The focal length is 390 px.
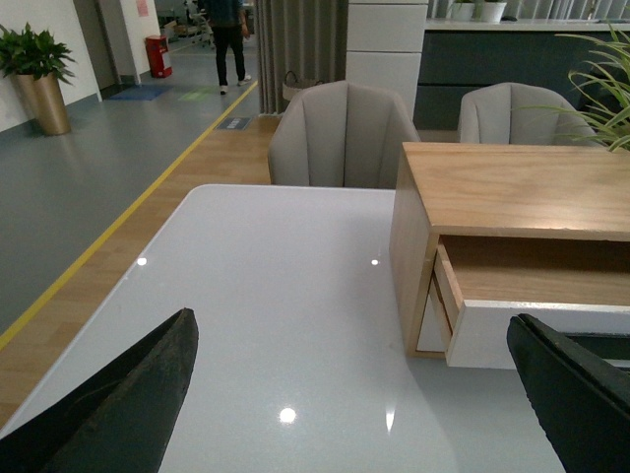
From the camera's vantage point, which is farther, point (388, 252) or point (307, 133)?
point (307, 133)

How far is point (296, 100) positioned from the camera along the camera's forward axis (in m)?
1.001

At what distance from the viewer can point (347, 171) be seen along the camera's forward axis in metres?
1.087

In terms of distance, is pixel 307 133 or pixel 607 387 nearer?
pixel 607 387

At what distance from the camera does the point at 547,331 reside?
0.089m

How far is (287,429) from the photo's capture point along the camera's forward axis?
43.6 centimetres

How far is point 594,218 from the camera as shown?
414mm

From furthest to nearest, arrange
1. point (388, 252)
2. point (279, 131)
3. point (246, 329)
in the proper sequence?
point (279, 131), point (388, 252), point (246, 329)

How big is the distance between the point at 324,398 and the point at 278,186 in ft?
2.047

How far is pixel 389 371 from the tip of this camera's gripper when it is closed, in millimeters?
434

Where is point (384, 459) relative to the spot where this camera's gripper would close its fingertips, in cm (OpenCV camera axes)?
(6.4, 20.6, 30.8)

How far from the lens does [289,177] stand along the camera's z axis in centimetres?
105.1

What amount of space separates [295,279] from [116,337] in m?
0.283

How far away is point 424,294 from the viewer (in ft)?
1.455

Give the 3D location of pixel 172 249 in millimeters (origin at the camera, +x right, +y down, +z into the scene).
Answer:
(-268, 14, 740)

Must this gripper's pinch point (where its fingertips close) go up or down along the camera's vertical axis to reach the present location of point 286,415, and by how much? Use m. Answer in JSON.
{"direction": "down", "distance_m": 0.178}

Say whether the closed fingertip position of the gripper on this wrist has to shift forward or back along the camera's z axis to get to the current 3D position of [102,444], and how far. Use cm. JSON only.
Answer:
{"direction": "back", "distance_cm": 3.7}

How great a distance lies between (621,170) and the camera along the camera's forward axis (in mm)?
531

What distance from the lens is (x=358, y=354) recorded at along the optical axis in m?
0.527

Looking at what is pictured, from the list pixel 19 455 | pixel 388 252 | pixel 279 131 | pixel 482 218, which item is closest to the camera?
pixel 19 455

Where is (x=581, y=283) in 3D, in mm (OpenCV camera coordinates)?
(300, 46, 438)

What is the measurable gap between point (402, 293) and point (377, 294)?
75mm

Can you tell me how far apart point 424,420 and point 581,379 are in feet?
1.365

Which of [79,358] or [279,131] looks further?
[279,131]

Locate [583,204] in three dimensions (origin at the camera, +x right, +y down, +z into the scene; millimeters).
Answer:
(304, -43, 440)

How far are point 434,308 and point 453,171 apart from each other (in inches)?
7.65

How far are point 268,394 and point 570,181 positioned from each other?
46.2cm
